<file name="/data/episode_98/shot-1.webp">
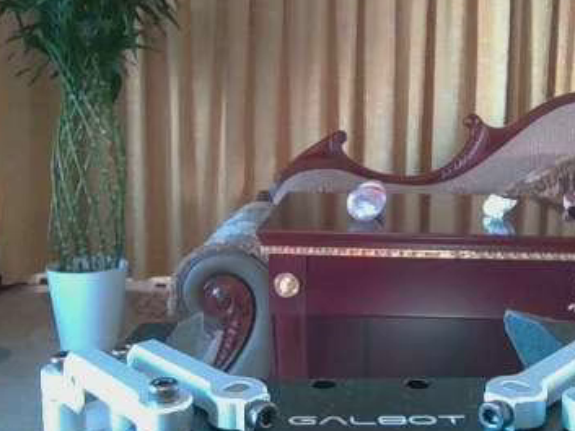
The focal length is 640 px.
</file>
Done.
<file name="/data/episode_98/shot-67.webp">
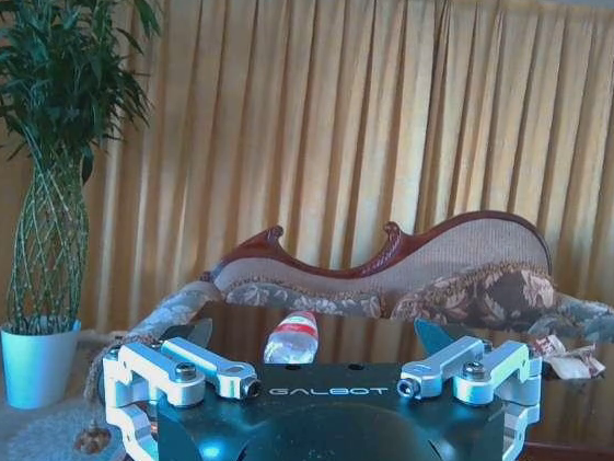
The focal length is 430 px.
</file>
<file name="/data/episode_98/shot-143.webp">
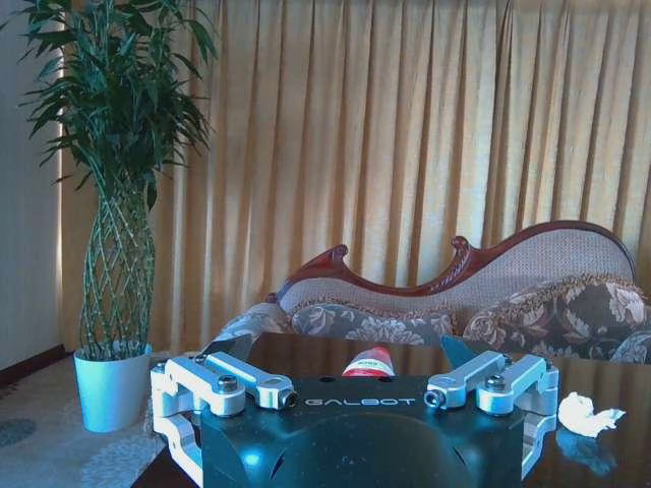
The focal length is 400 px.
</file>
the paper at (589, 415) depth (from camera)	46 centimetres
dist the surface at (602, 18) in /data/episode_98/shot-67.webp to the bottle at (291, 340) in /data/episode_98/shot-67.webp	311 centimetres
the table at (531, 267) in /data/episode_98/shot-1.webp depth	110 centimetres
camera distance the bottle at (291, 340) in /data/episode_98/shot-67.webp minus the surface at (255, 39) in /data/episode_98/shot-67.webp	-197 centimetres
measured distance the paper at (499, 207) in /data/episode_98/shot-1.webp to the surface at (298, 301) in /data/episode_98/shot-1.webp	43 centimetres
